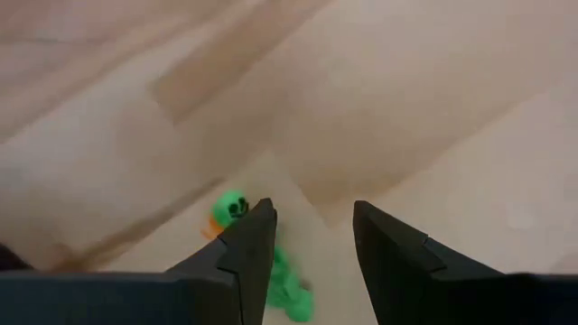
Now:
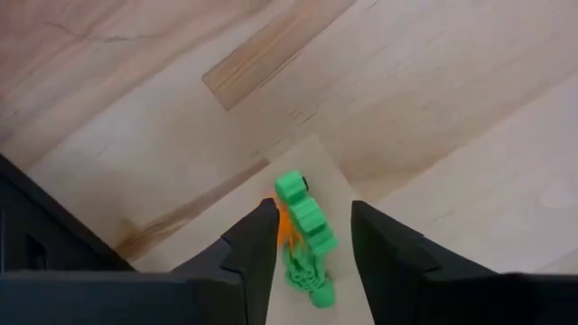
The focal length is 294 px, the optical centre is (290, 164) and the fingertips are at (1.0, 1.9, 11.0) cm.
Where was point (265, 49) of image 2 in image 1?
[221, 56]
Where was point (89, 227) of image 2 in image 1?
[18, 253]
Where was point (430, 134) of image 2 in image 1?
[397, 150]
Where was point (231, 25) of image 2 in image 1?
[180, 31]
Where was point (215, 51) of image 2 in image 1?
[161, 60]
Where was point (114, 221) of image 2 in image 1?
[46, 246]
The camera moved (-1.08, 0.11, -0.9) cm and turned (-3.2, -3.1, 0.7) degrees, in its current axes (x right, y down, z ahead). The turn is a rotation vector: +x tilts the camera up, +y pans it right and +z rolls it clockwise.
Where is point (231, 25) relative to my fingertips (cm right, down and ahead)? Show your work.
Match in image 1: (180, 31)
Lens distortion: small
With the camera's turn undone = (180, 31) rotated by (3.2, 3.1, -0.7) degrees = (193, 15)
Disparity in x = 193 - 231 = -38 px
Pixels from centre = 193 - 290 = -97 px
Depth = (focal length * move right - pixels from centre * move ahead) / disparity = (294 * (-1.08) - (-97) * (-0.9)) / (-38) = (-317.52 - 87.3) / (-38) = -404.82 / (-38) = 10.7 cm
Right of the camera = (x - centre x) * depth / focal length = (231 - 290) * 10.7 / 294 = -2.1 cm
Down from the camera = (y - centre y) * depth / focal length = (25 - 164) * 10.7 / 294 = -5.1 cm
From the fingertips = (right, down, depth) - fingertips = (-2.1, -5.1, 10.7) - (1.0, 1.9, 11.0) = (-3.1, -7.0, -0.3) cm
Between the fingers? no
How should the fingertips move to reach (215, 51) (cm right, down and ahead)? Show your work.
Match in image 1: (161, 60)
Lens distortion: small
With the camera's turn undone = (161, 60) rotated by (3.2, 3.1, -0.7) degrees = (176, 45)
Disparity in x = 176 - 215 = -39 px
Pixels from centre = 176 - 290 = -114 px
Depth = (focal length * move right - pixels from centre * move ahead) / disparity = (294 * (-1.08) - (-114) * (-0.9)) / (-39) = (-317.52 - 102.6) / (-39) = -420.12 / (-39) = 10.8 cm
Right of the camera = (x - centre x) * depth / focal length = (215 - 290) * 10.8 / 294 = -2.8 cm
Down from the camera = (y - centre y) * depth / focal length = (51 - 164) * 10.8 / 294 = -4.2 cm
From the fingertips = (right, down, depth) - fingertips = (-2.8, -4.2, 10.8) - (1.0, 1.9, 11.0) = (-3.8, -6.1, -0.2) cm
Between the fingers? no
